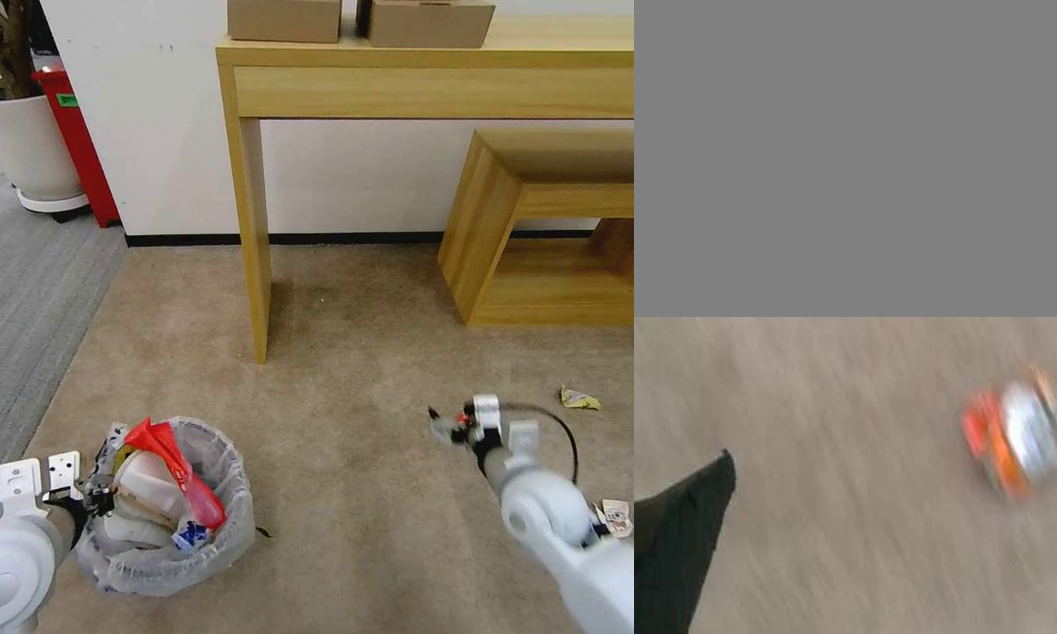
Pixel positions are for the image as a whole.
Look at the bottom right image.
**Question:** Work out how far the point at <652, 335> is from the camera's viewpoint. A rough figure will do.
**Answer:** Somewhere near 43 cm.

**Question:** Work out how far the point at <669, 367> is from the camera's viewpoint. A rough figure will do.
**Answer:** Somewhere near 41 cm.

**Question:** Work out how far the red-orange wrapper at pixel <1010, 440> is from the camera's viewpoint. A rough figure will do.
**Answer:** Somewhere near 34 cm.

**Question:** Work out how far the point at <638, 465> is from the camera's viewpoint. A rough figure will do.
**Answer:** Somewhere near 38 cm.

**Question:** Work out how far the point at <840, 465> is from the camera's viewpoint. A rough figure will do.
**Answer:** Somewhere near 38 cm.

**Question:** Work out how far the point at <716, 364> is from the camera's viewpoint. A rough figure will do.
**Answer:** Somewhere near 42 cm.

